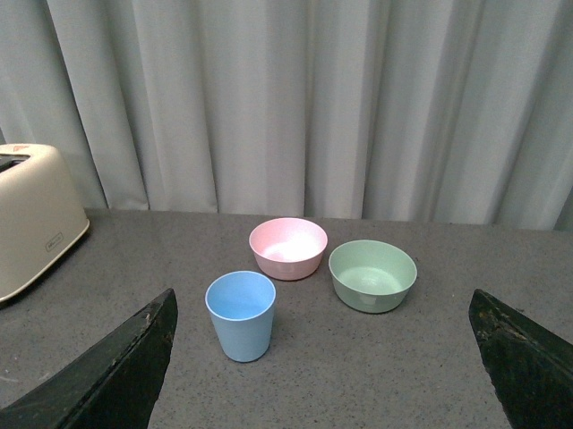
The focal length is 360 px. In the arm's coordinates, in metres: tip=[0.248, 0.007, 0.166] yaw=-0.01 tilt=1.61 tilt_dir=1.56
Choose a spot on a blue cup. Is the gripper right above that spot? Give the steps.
Blue cup: at (239, 298)
Where the gripper would land: below the image
Offset right in the image ≈ -0.075 m
Offset up in the image ≈ 0.265 m
Image right, in the arm's axes = (cos(yaw), sin(yaw)) = (cos(-0.01), sin(-0.01)) = (1.000, -0.010)
Image up, in the arm's axes = (-sin(yaw), cos(yaw)) = (0.010, 1.000)
Move = offset right × image right + offset up × image up = -0.075 × (1.000, -0.010) + 0.265 × (0.010, 1.000) = (-0.072, 0.266) m
Target = tip + move = (0.248, 0.007) + (-0.072, 0.266) = (0.176, 0.273) m
Distance to move = √((-0.072)² + 0.266²) = 0.276 m
Lined up (within 0.02 m)? 0.276 ≥ 0.02, so no
